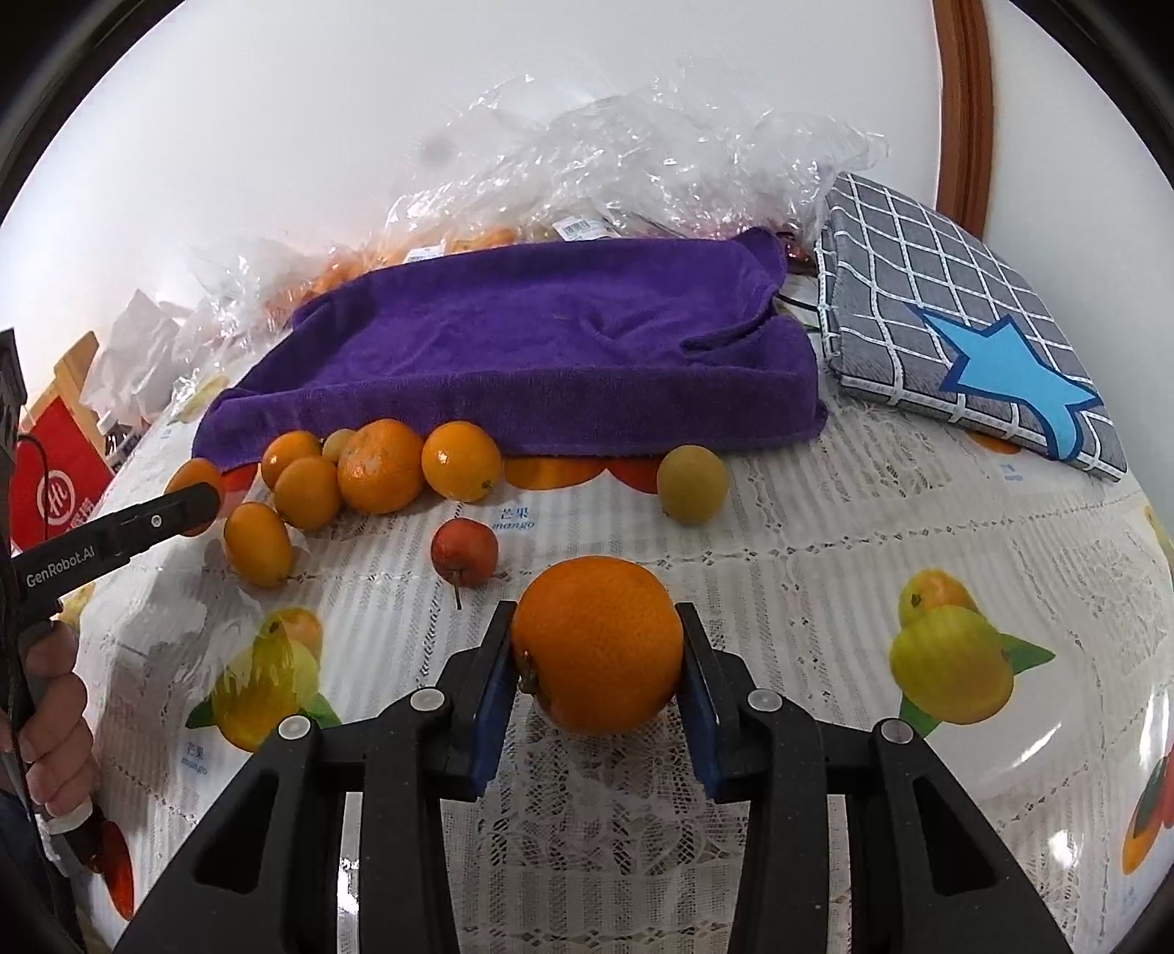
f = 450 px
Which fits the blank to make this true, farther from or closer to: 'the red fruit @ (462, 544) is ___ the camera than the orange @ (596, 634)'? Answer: farther from
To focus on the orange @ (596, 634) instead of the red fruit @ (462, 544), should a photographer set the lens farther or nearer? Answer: nearer
